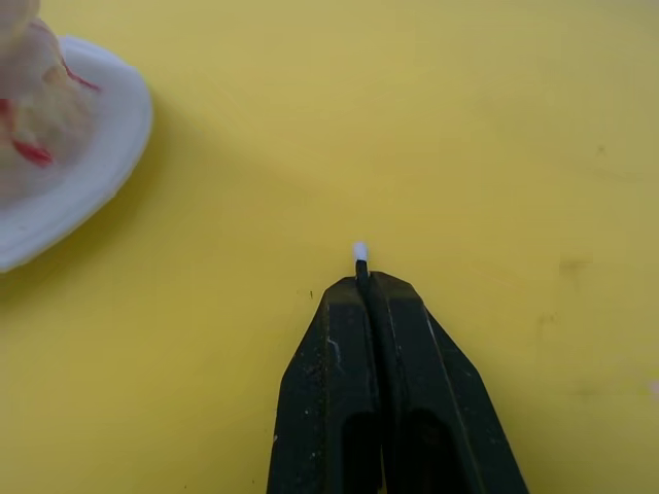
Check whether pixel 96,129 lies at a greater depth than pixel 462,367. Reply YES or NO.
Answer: YES
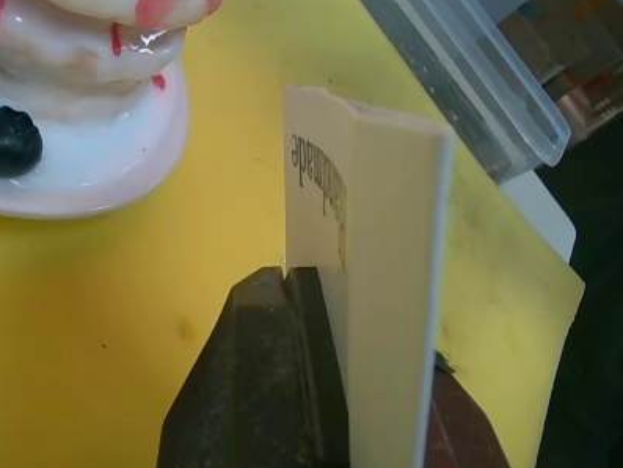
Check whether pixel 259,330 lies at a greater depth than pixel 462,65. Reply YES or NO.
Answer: NO
